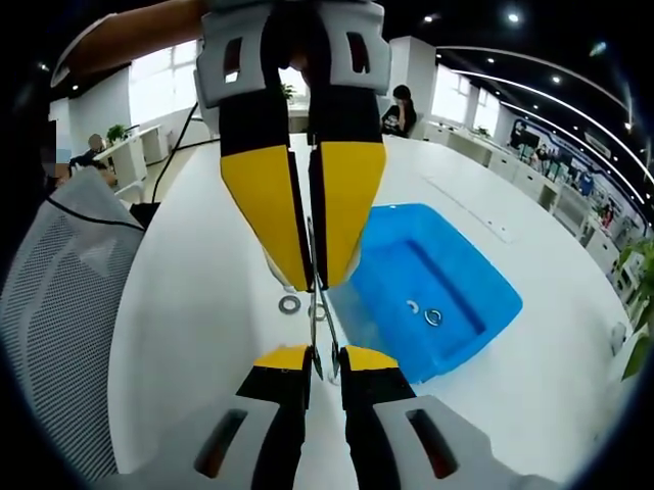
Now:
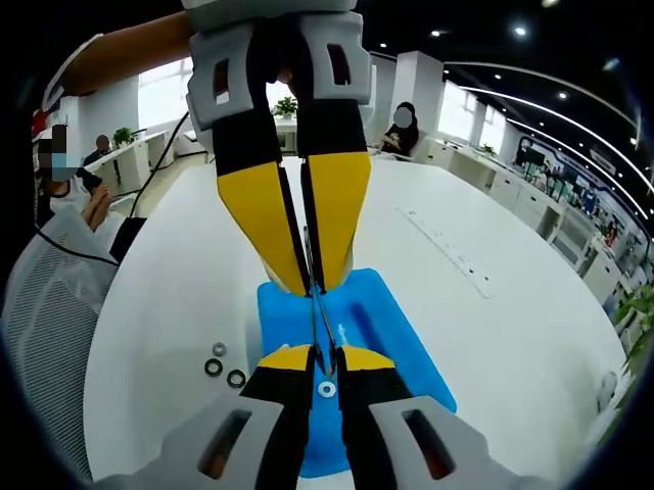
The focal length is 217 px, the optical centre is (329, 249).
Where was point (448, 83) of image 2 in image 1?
[440, 66]
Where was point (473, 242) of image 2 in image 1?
[485, 203]
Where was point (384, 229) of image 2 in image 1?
[411, 188]
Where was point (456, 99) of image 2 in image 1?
[449, 82]
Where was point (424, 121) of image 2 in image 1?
[419, 104]
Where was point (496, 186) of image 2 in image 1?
[493, 165]
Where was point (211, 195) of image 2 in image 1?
hidden
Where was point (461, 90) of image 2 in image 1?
[454, 73]
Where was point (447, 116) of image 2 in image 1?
[440, 99]
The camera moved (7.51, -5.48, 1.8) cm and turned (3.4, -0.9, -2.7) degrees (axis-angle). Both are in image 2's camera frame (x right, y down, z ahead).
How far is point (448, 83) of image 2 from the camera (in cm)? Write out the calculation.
Match in image 1: (440, 66)
Lens distortion: too large to triangulate
Depth ≈ 332.9 cm
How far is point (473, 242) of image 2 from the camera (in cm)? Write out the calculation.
Match in image 1: (485, 203)
Lens distortion: too large to triangulate
Depth ≈ 39.8 cm
